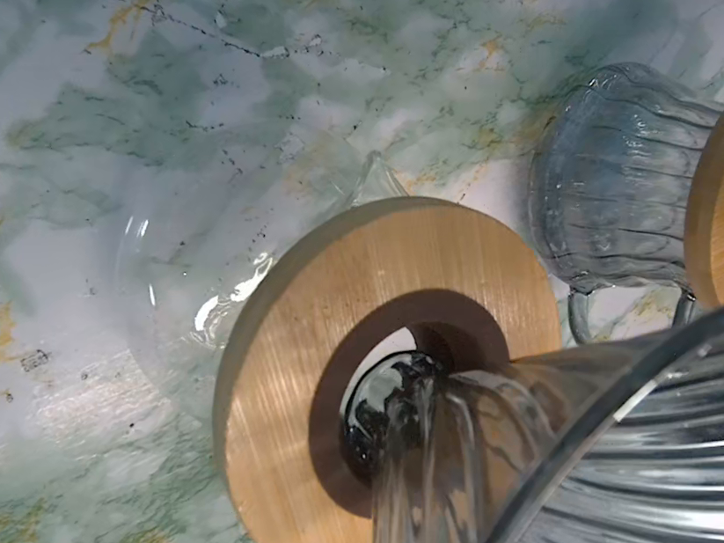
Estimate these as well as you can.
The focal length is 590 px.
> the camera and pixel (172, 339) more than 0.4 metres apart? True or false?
False.
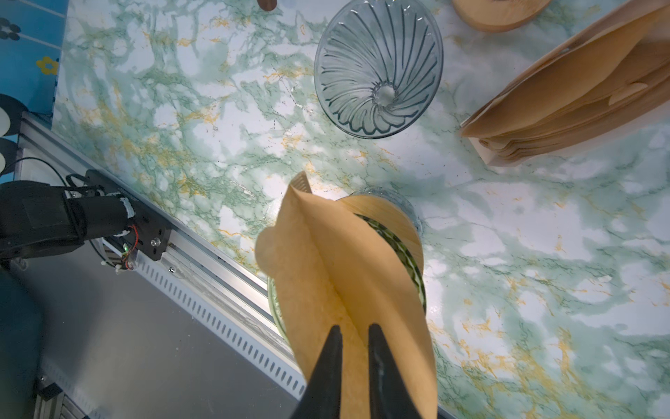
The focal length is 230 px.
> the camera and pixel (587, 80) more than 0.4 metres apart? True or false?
False.
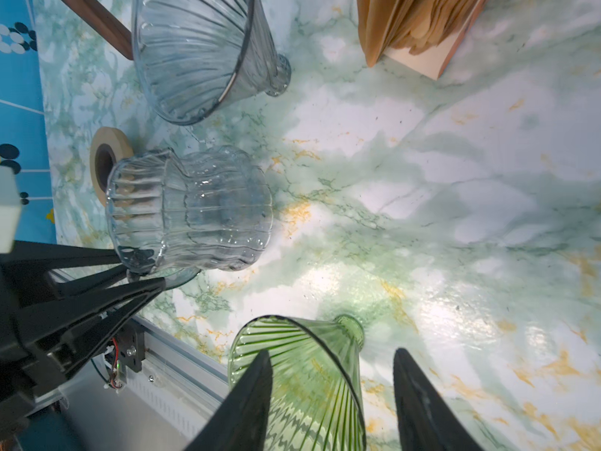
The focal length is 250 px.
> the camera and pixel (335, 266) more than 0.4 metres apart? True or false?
False.
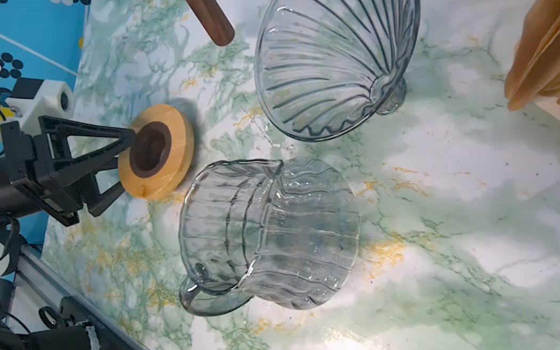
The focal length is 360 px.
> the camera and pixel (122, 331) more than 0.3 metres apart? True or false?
True.
